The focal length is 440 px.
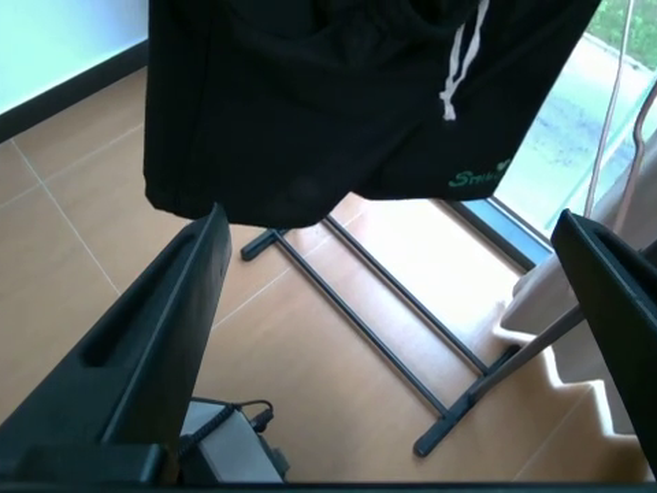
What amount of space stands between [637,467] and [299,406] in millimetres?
897

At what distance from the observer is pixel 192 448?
96.4 cm

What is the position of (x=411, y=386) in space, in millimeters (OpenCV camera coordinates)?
(230, 386, 1201)

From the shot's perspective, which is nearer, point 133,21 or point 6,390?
point 6,390

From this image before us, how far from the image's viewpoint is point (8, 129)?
1.72 meters

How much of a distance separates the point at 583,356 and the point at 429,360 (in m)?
0.40

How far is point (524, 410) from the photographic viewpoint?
1.15 metres

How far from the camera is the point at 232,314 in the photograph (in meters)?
1.33

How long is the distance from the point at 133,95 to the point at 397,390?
1.51m

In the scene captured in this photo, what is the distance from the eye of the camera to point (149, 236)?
1.49m

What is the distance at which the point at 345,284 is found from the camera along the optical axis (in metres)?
1.35

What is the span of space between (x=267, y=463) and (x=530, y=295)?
30.42 inches

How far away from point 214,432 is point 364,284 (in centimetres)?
59.4

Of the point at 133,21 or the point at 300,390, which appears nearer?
the point at 300,390

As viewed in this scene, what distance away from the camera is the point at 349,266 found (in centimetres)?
137.7

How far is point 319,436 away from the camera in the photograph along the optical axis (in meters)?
1.16

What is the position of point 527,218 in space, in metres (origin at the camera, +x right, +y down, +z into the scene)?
(0.661, -0.093, 1.418)

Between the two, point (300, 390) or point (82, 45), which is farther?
point (82, 45)

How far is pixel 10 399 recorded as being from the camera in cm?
127.4

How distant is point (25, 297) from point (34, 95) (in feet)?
2.70

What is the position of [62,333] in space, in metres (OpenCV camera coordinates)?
(-0.787, 0.258, 1.358)
